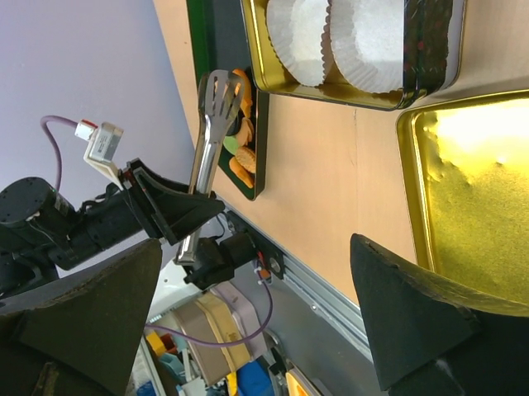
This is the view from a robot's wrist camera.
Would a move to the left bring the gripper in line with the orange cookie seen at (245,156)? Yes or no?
yes
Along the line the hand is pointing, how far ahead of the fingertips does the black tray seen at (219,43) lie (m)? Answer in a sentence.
The black tray seen at (219,43) lies ahead of the gripper tips, along the gripper axis, by 0.384 meters.
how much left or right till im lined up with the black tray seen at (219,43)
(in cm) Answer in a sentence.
Seen from the wrist camera, the black tray seen at (219,43) is offset from the fingertips by 5.9 centimeters left.
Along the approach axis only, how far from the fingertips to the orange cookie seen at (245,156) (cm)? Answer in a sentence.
Along where the gripper points, the separation between its tips and the orange cookie seen at (245,156) is 28.1 centimeters.
